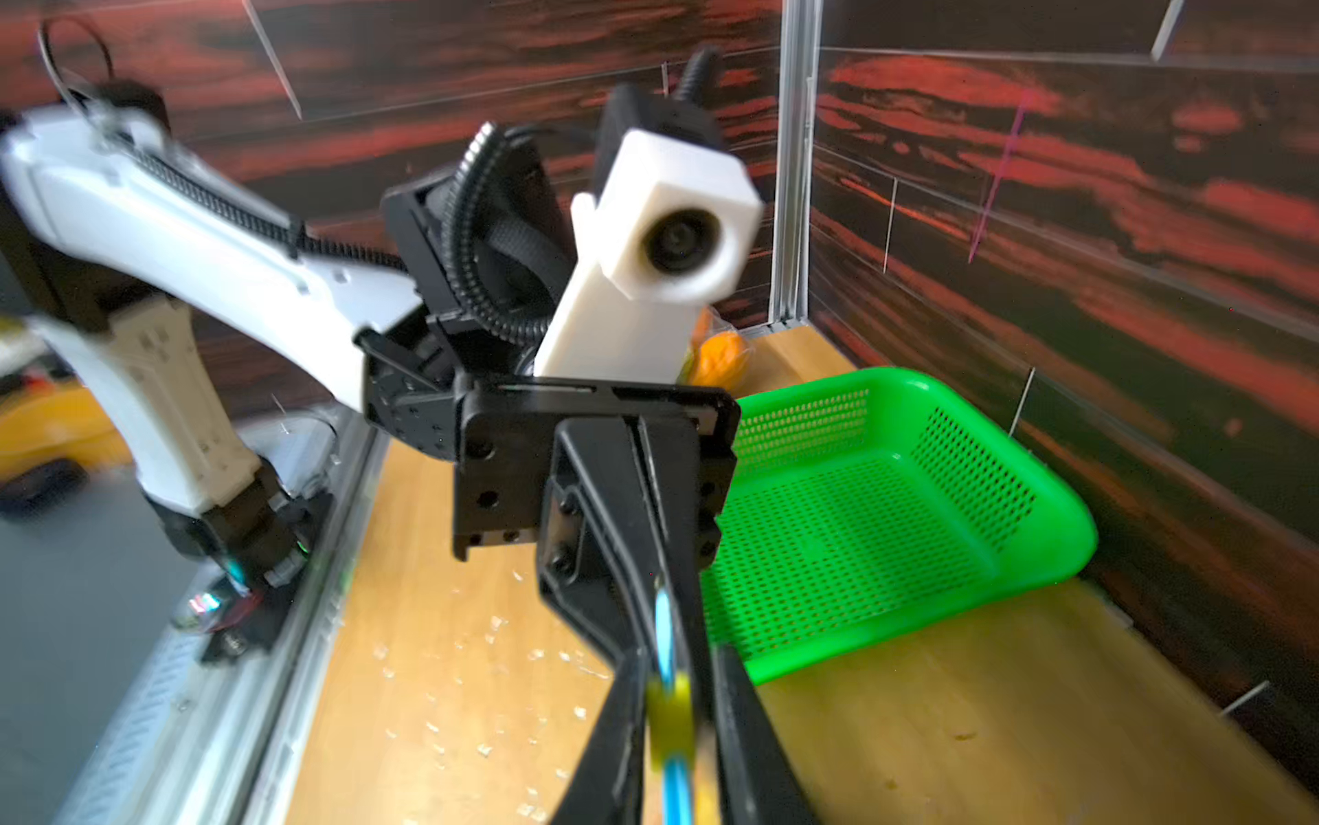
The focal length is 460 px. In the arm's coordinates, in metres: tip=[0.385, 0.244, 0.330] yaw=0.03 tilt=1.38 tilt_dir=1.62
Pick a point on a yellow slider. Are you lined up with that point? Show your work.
Yellow slider: at (671, 711)
Where the gripper would land if lowered vertically: (671, 676)
Gap right in the picture: about 0.000 m
Gap up in the picture: about -0.006 m
Picture right, in the arm's axes = (cos(yaw), sin(yaw)) = (cos(0.03), sin(0.03)) = (1.000, 0.030)
Picture up, in the arm's axes = (-sin(yaw), cos(yaw)) = (-0.030, 1.000)
Move = gap right * picture right + gap up * picture up = 0.000 * (1.000, 0.030) + (-0.006) * (-0.030, 1.000) = (0.000, -0.006) m
New position = tip + move = (0.385, 0.244) + (0.000, -0.006) = (0.385, 0.238) m
Length of the move = sqrt(0.000^2 + (-0.006)^2) = 0.006 m
Lined up (within 0.02 m)? 0.006 < 0.02, so yes
